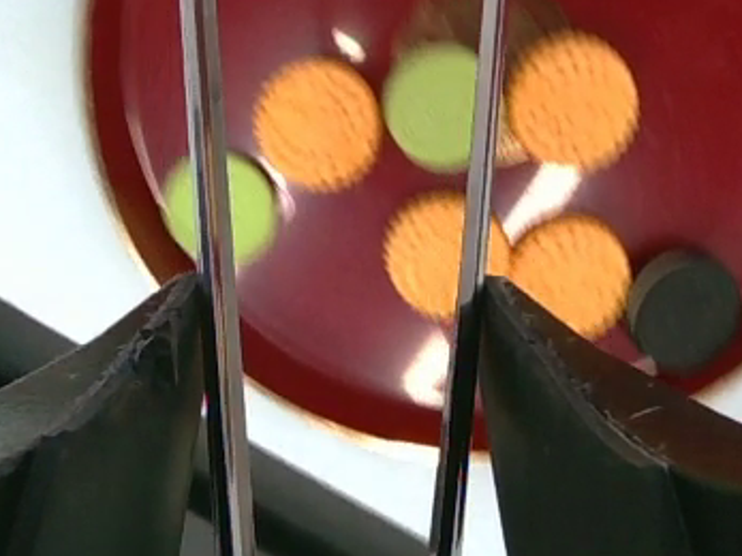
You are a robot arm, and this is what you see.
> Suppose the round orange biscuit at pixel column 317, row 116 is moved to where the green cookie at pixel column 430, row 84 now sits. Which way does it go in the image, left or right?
right
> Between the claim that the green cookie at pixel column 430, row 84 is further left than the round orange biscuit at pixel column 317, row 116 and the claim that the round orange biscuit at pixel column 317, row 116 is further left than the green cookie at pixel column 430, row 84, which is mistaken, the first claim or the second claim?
the first claim
